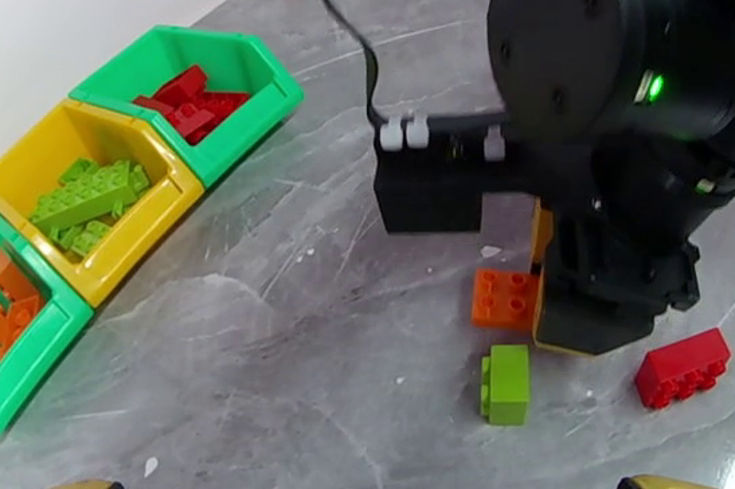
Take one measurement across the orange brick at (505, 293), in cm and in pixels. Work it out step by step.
Physical size ~ 3.2 cm
Opposite edges: (501, 328), (508, 272)
Size in pixels = sqrt((508 - 501)**2 + (328 - 272)**2) = 56 px
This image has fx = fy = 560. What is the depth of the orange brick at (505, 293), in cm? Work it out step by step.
Depth = focal length * physical size / size in pixels = 560 * 3.2 / 56 = 32.0 cm
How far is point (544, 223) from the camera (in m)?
0.274
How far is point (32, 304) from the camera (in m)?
0.363
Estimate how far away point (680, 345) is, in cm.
25.6
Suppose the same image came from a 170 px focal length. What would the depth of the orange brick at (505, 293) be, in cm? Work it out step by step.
Depth = focal length * physical size / size in pixels = 170 * 3.2 / 56 = 9.7 cm
